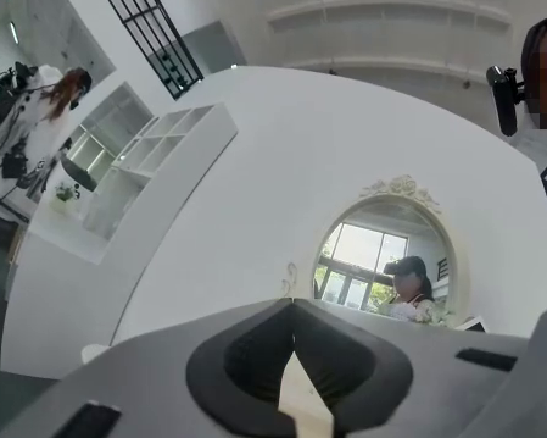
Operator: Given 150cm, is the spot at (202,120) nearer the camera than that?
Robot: Yes.
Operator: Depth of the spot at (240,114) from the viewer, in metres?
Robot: 1.37
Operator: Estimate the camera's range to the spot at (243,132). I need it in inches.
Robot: 47
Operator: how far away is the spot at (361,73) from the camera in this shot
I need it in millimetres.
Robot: 3333
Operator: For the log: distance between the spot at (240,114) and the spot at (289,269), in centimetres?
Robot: 132
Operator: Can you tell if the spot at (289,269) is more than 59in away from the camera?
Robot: No.
